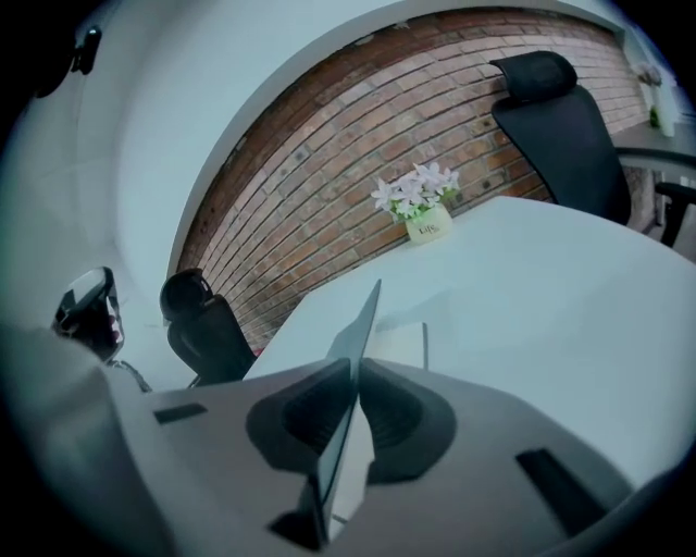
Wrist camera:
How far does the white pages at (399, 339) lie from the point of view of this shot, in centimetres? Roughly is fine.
20 cm
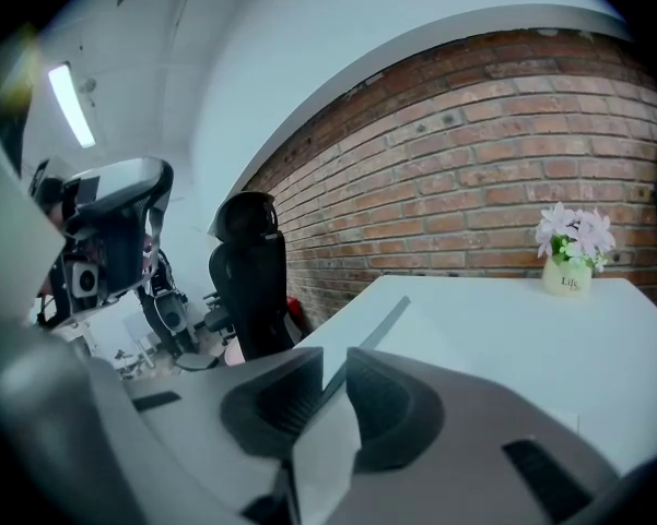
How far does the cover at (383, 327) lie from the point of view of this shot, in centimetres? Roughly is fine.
32 cm
